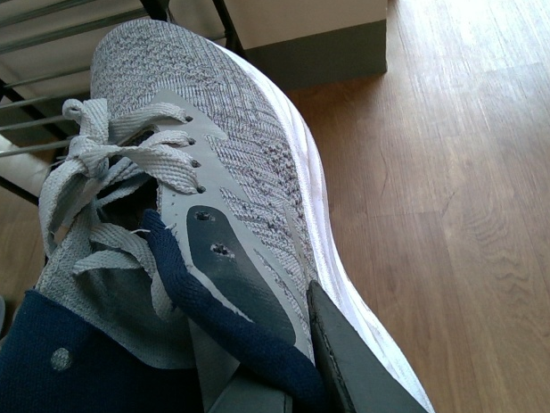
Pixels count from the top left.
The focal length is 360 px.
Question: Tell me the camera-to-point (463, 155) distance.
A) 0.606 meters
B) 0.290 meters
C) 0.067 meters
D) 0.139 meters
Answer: A

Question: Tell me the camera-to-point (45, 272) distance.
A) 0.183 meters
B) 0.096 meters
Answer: B

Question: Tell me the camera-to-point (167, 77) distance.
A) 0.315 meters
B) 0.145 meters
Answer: B

